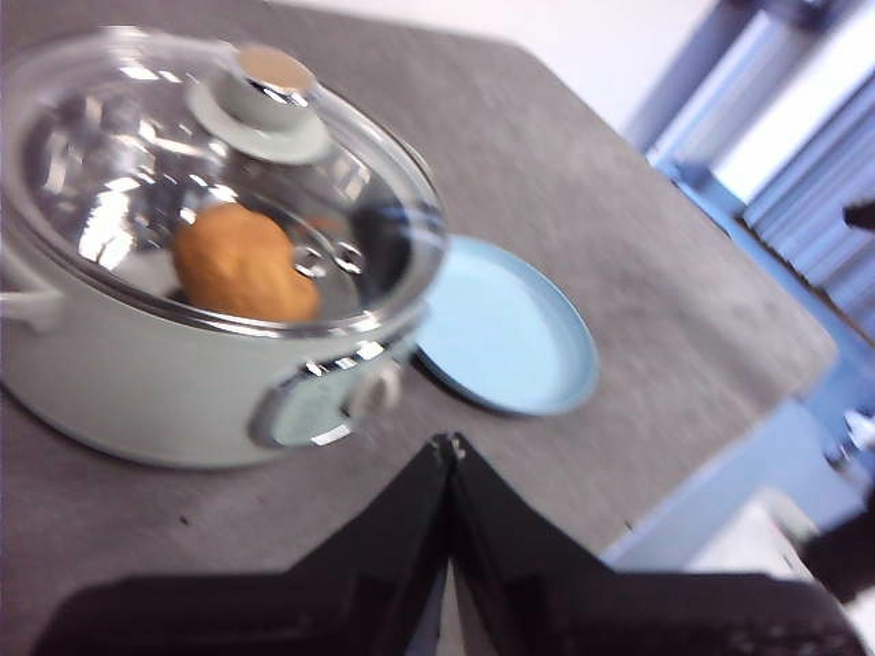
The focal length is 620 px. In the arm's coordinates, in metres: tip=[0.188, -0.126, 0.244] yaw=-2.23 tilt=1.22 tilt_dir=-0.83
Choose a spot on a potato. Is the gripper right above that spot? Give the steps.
Potato: at (244, 263)
Going straight down, the gripper lands: below the image
Gap right in the image ≈ -0.062 m
Gap up in the image ≈ 0.189 m
Image right, in the arm's axes = (cos(yaw), sin(yaw)) = (cos(-2.23), sin(-2.23)) = (-0.612, -0.790)
Image up, in the arm's axes = (-sin(yaw), cos(yaw)) = (0.790, -0.612)
Move = gap right × image right + gap up × image up = -0.062 × (-0.612, -0.790) + 0.189 × (0.790, -0.612) = (0.187, -0.067) m
Goal = tip + move = (0.188, -0.126) + (0.187, -0.067) = (0.375, -0.193) m
Distance to move = √(0.187² + (-0.067)²) = 0.199 m
Lined up (within 0.02 m)? 0.199 ≥ 0.02, so no
